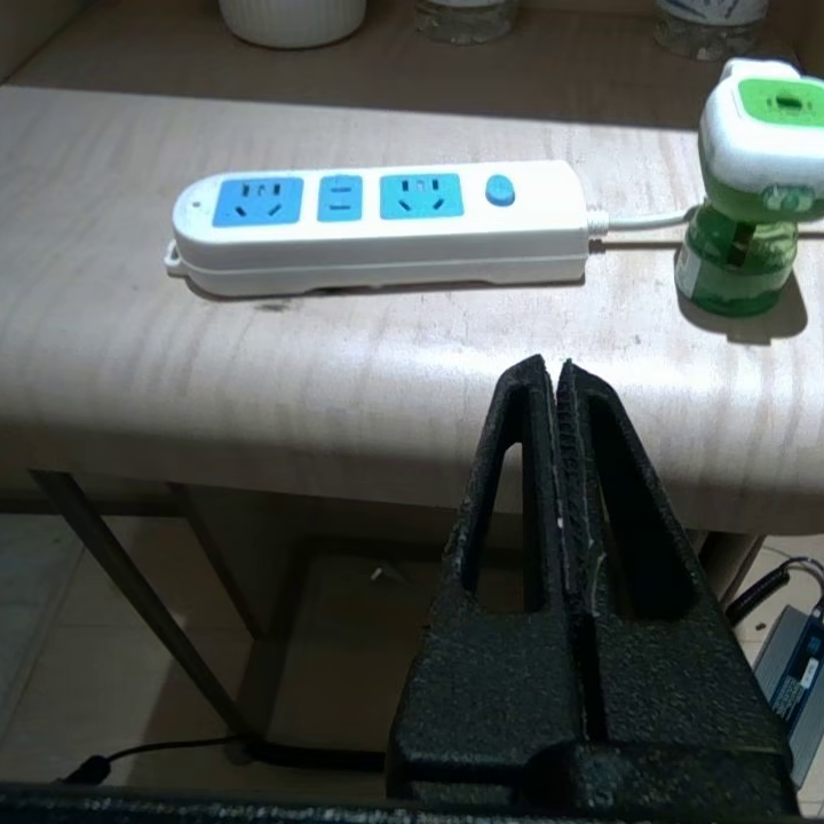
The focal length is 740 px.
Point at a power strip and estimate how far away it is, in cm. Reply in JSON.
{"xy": [286, 232], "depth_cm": 29.5}
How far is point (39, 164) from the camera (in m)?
0.371
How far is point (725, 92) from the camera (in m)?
0.261
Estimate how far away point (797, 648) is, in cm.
99.5
